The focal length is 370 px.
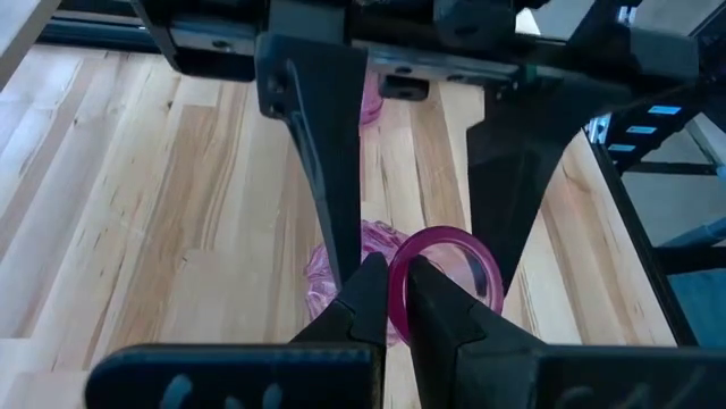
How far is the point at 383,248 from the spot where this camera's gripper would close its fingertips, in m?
0.041

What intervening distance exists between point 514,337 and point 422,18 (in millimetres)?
100

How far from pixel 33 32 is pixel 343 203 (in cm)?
27.1

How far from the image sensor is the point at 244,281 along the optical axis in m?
0.311

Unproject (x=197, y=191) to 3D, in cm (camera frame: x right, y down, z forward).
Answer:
(-15.9, -1.5, 34.9)

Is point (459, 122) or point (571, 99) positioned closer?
point (571, 99)

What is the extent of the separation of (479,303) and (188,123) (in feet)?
1.294

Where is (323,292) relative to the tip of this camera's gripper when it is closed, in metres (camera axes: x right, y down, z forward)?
(-0.027, 0.015, 0.039)

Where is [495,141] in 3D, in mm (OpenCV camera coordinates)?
(50, -26, 142)

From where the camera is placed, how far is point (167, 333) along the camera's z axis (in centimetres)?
28.2

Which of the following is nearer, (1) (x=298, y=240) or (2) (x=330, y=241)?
(2) (x=330, y=241)

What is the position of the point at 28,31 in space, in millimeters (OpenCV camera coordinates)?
(-216, -113, 234)

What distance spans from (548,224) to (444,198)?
114 mm

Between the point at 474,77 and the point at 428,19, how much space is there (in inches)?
1.15

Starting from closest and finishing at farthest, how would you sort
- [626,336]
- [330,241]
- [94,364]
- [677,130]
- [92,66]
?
[330,241] < [94,364] < [626,336] < [92,66] < [677,130]

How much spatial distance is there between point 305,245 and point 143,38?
1.074 ft

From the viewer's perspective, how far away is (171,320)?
0.287 meters

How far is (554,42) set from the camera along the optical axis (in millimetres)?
137

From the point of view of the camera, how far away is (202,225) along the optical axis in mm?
332

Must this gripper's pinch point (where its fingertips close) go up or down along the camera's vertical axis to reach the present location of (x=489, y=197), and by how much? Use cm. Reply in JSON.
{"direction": "up", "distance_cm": 2.3}

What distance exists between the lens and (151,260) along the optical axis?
0.309m

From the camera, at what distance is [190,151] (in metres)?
0.370

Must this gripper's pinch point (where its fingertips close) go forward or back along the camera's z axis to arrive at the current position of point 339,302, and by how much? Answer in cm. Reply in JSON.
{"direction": "back", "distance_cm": 3.6}

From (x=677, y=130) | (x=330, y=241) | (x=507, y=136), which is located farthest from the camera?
(x=677, y=130)

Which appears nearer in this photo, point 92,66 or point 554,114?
point 554,114

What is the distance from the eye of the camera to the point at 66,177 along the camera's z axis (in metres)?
0.337

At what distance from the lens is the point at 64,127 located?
36.5 cm
